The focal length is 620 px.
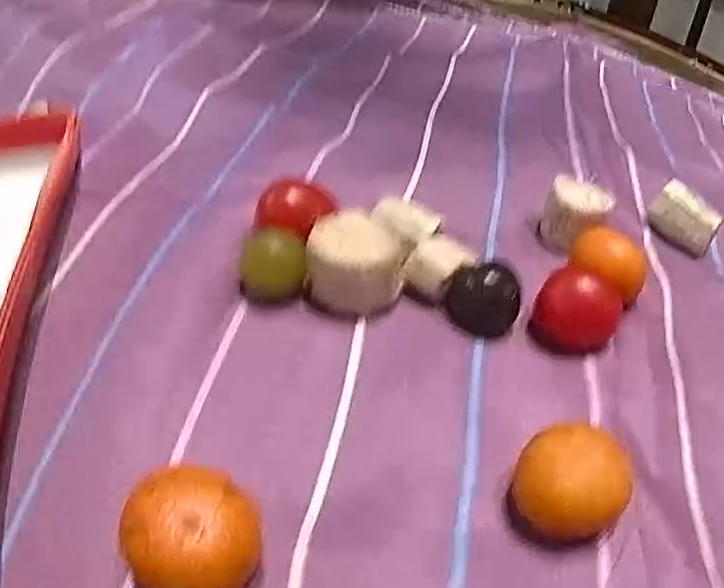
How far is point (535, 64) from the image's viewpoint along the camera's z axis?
43.9cm

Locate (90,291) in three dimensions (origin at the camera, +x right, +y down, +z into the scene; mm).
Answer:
(-106, -5, 224)

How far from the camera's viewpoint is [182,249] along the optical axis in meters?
0.244

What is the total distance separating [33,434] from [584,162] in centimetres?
30.2

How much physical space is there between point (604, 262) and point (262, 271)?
13.0 centimetres

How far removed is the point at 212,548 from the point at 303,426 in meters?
0.062

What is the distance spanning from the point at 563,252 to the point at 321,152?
129mm

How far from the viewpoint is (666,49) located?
2.615ft

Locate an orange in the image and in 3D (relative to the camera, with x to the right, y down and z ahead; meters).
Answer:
(190,536), at (-0.041, 0.053, 0.128)

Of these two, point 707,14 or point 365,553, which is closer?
point 365,553

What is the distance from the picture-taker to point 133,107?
13.26 inches

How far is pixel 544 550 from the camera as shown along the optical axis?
0.519 feet

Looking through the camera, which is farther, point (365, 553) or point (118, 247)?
point (118, 247)

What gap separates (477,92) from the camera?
40.4cm

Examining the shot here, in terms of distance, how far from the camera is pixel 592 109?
411 mm

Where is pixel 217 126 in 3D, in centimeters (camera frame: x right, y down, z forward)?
(-8.0, -9.2, 32.0)

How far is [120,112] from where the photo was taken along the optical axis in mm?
335

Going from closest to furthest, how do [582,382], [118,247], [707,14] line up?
[582,382]
[118,247]
[707,14]
